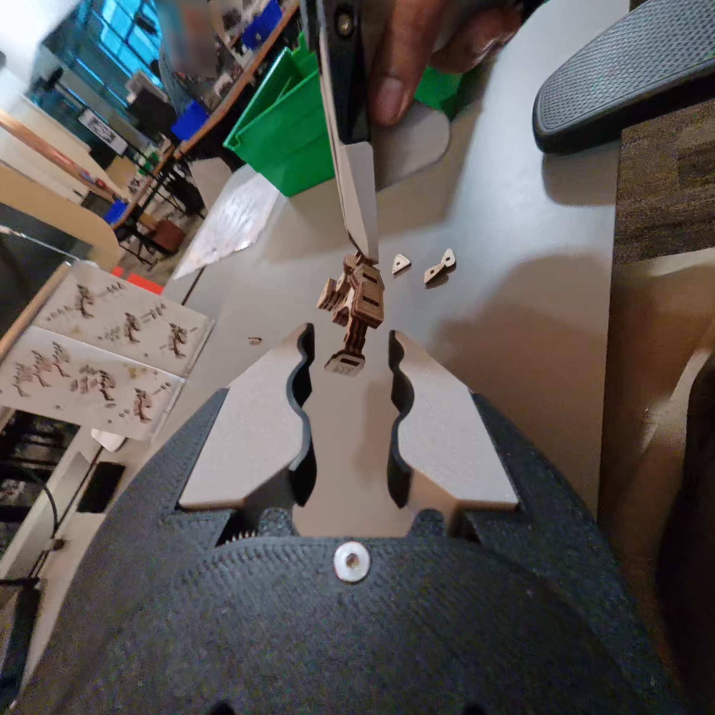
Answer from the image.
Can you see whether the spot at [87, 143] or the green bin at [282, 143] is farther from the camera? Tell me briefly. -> I'd go with the spot at [87, 143].
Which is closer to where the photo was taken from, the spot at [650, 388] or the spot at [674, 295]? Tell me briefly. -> The spot at [650, 388] is the nearer one.
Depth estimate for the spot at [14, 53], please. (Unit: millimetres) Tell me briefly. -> I'd say 3829 mm.
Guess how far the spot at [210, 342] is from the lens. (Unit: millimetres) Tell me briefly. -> Its depth is about 401 mm.
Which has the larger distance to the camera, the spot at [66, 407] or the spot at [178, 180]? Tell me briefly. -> The spot at [178, 180], it's more distant.
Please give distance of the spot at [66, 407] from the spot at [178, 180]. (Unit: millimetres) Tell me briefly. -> About 4593 mm.
